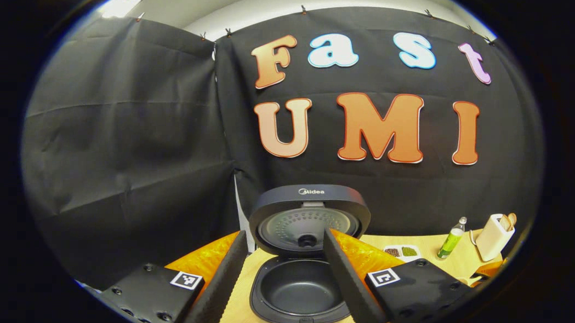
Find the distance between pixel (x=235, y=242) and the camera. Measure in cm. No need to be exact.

12

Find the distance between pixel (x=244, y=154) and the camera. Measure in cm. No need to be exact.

105

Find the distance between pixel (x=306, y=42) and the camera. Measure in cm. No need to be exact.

67

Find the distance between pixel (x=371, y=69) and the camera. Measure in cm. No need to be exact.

56

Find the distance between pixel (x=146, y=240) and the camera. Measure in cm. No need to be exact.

47

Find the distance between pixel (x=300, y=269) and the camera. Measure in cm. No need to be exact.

35

